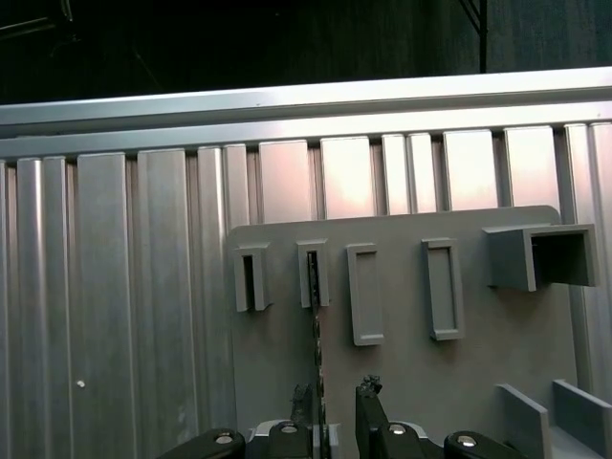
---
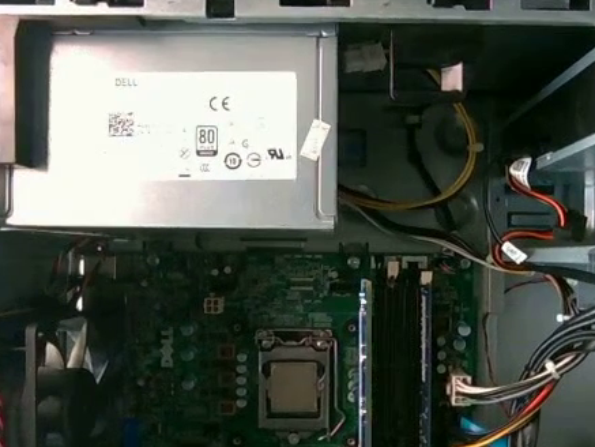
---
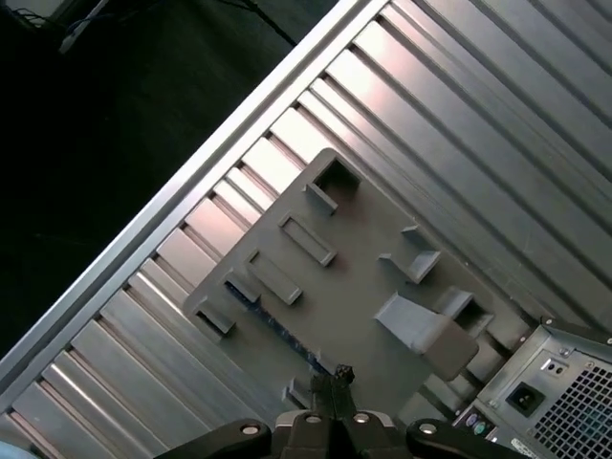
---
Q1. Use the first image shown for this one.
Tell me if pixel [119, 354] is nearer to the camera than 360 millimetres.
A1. yes

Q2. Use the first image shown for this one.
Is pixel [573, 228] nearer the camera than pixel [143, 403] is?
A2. yes

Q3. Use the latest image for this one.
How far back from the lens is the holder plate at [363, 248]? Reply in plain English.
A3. Judging by eye, the holder plate at [363, 248] is 357 millimetres from the camera.

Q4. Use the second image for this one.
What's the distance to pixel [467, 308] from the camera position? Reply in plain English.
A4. Pixel [467, 308] is at a depth of 346 millimetres.

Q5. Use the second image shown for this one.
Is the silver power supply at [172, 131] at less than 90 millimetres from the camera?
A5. no

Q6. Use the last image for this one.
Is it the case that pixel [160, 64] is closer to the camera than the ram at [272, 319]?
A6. no

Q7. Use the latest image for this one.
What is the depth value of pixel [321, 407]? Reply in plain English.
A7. The depth of pixel [321, 407] is 133 millimetres.

